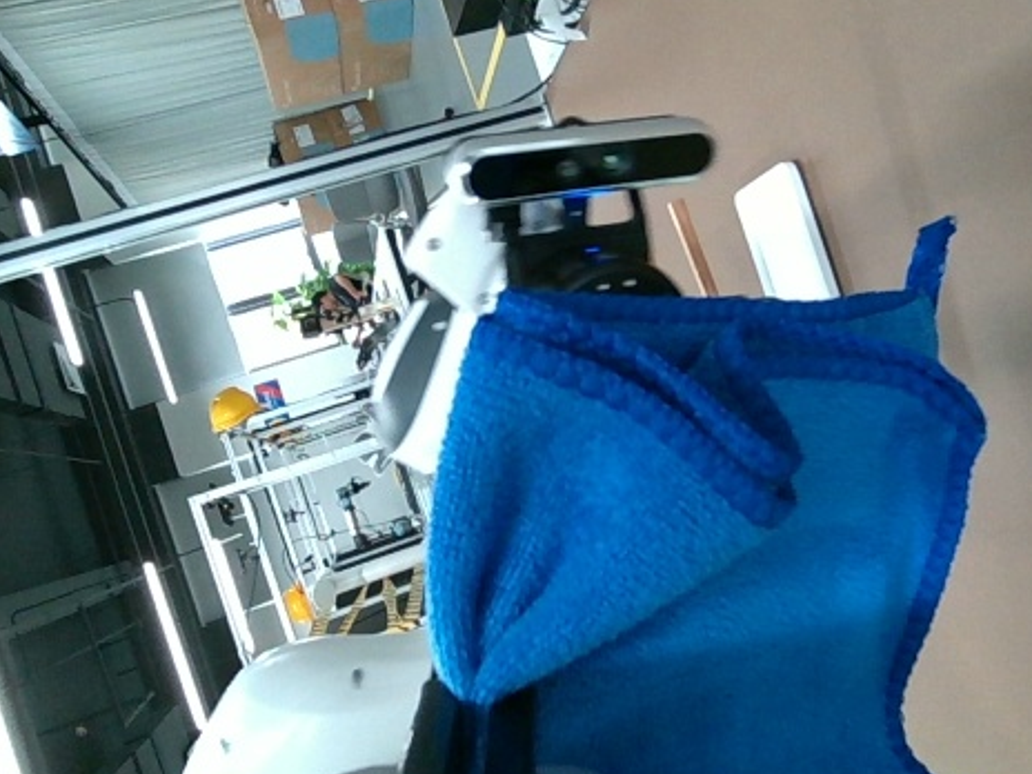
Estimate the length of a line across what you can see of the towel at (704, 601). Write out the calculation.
True size ≈ 9.6 cm
Opposite edges: (432, 623), (945, 583)
Size in pixels = √((945 − 432)² + (623 − 583)²) = 515 px
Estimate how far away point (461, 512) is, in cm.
14.3
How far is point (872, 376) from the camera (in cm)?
15.9
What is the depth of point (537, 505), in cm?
14.3
